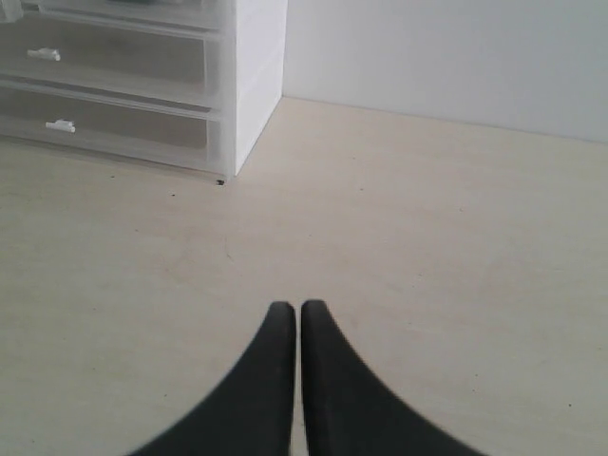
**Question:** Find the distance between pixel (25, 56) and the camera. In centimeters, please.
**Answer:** ~45.2 cm

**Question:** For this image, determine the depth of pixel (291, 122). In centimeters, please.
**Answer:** ~62.3 cm

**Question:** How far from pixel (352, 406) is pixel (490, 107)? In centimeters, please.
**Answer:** ~63.7 cm

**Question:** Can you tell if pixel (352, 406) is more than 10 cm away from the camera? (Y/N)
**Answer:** N

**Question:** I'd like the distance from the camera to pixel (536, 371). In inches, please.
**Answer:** ~13.1 in

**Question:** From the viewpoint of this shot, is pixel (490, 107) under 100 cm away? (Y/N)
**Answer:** Y

